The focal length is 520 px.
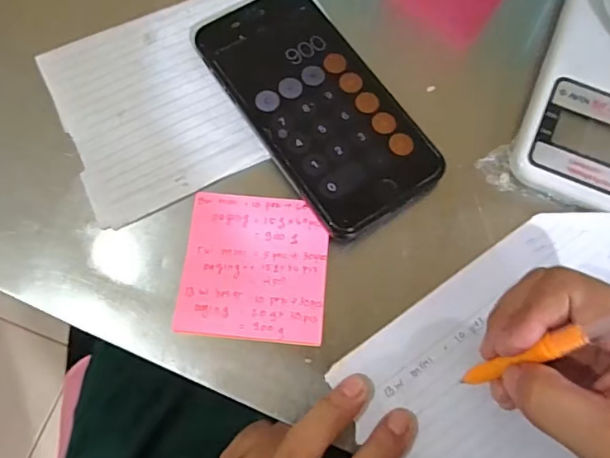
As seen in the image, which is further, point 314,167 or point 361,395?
point 314,167

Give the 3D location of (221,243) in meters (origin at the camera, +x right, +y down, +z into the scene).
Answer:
(-0.046, 0.008, 0.283)

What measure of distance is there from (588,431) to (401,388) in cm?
8.8

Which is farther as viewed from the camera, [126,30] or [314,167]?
[126,30]

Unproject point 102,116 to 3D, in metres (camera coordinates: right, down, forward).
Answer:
(-0.120, -0.066, 0.304)

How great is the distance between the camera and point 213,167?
0.30m

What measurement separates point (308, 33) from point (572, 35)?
6.04 inches

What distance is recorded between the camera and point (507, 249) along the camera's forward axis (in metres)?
0.29

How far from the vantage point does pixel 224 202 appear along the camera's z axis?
0.29 m

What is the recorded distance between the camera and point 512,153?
0.29 metres

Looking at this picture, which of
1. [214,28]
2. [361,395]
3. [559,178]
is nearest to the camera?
[361,395]

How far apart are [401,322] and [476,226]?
6.9cm

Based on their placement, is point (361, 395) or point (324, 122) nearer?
point (361, 395)

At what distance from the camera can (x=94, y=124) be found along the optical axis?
0.30 metres

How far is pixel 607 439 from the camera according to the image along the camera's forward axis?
0.658 feet

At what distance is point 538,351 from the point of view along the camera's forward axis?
22.6 cm

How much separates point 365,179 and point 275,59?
0.09 metres

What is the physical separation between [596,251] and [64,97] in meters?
0.32

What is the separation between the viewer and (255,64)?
0.31 m

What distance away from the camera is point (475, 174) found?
29.9 centimetres

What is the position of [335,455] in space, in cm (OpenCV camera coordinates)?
(1.5, 11.0, 26.1)

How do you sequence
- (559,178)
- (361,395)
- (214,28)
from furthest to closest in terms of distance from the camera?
1. (214,28)
2. (559,178)
3. (361,395)

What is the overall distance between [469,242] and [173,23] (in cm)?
22.2
